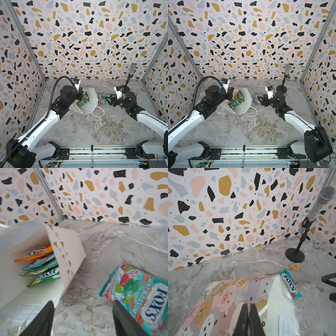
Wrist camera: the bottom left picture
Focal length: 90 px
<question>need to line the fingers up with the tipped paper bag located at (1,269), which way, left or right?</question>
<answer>left</answer>
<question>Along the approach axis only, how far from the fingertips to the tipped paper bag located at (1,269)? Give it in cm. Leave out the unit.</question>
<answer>15.0</answer>
